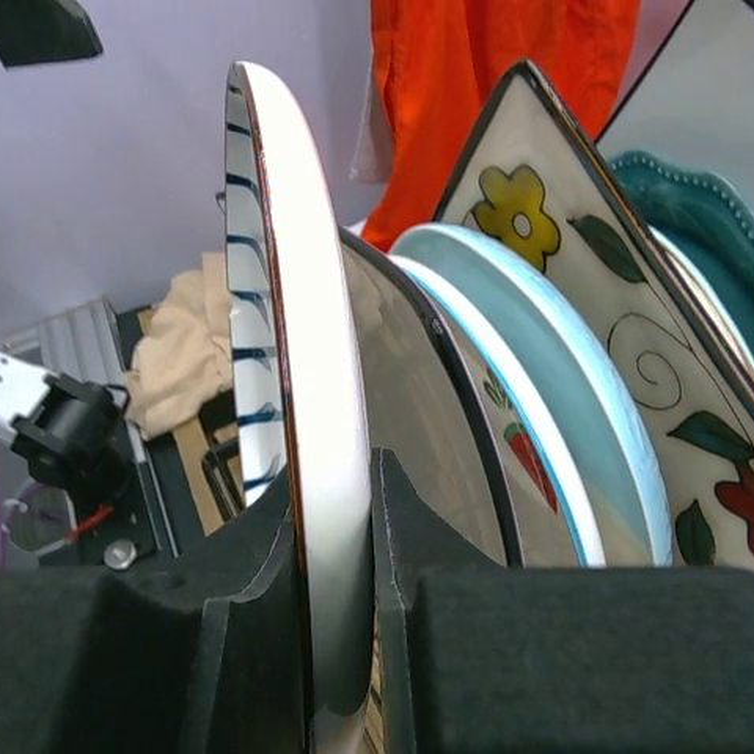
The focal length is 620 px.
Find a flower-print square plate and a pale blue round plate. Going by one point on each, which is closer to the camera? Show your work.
Flower-print square plate: pixel (531, 184), depth ≈ 23.1 cm
Pale blue round plate: pixel (556, 346), depth ≈ 20.4 cm
Comparison: 20.4 < 23.1
Answer: pale blue round plate
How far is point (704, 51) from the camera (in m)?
0.233
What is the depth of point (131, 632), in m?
0.042
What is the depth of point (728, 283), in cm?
25.3
